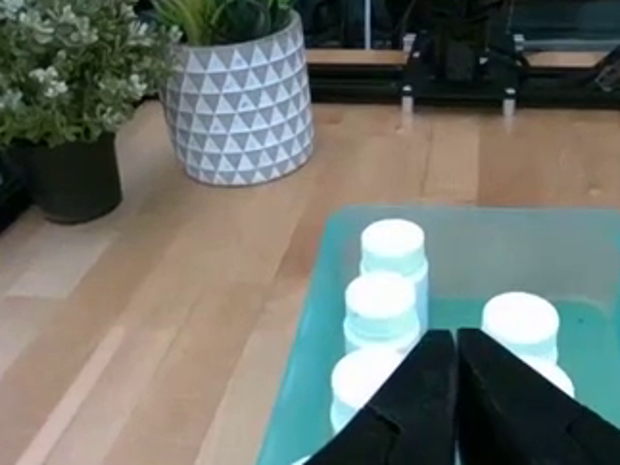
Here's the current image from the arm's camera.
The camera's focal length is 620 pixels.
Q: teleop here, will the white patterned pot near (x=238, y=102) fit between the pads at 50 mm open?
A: No.
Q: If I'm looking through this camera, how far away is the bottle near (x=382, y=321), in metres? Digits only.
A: 0.312
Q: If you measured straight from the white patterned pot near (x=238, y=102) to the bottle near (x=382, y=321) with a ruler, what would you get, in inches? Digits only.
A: 10.9
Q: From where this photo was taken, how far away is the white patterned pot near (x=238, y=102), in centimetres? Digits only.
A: 51.0
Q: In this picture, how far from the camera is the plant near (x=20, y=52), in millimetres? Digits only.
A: 392
